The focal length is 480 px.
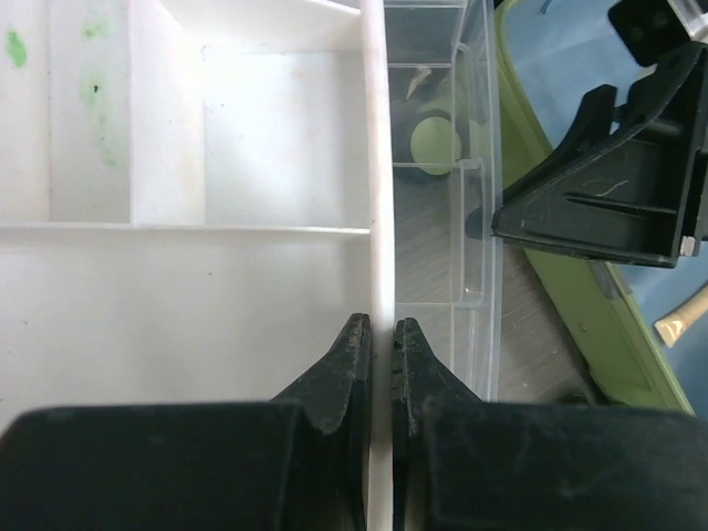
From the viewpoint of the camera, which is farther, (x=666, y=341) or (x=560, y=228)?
(x=666, y=341)

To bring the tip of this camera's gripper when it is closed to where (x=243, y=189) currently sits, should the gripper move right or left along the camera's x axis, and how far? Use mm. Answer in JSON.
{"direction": "left", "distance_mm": 60}

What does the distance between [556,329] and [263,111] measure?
13.67 inches

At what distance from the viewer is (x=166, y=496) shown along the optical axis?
1.20 inches

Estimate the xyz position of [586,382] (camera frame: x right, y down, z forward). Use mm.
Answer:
(228, 114, 450)

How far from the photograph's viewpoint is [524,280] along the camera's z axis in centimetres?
43.9

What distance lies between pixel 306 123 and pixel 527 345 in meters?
0.313

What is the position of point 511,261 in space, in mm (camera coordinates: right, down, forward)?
(148, -4, 437)

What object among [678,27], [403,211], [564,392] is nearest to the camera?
[678,27]

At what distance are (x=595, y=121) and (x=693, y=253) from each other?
0.092 meters

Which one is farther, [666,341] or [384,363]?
[666,341]

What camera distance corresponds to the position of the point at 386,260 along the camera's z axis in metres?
0.130

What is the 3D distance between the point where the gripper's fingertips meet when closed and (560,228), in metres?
0.114

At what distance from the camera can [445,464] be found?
3.2 centimetres

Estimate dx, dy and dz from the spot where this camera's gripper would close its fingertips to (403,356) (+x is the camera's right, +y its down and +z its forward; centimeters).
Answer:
(0.3, 0.1, -4.4)

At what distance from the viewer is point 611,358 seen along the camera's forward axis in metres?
0.386

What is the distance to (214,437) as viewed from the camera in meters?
0.033

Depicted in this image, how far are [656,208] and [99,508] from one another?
0.782ft

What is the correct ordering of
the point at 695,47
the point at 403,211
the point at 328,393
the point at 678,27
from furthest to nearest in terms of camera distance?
the point at 403,211 → the point at 678,27 → the point at 695,47 → the point at 328,393

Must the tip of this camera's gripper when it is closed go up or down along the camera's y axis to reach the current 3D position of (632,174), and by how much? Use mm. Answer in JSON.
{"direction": "up", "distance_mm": 61}

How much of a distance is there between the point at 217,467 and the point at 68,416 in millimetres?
12

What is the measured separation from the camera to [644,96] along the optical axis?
21.5 cm

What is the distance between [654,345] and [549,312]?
0.410 ft

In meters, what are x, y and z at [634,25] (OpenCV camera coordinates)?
(0.157, -0.134, 0.255)

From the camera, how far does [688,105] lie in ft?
0.672

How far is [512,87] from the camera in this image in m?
0.311
